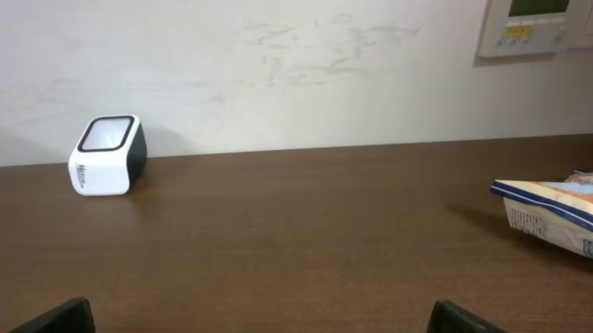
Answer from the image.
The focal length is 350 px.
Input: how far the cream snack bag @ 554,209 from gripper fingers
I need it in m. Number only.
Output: 0.359
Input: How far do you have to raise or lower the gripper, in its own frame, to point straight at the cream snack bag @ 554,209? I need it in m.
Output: down 0.078
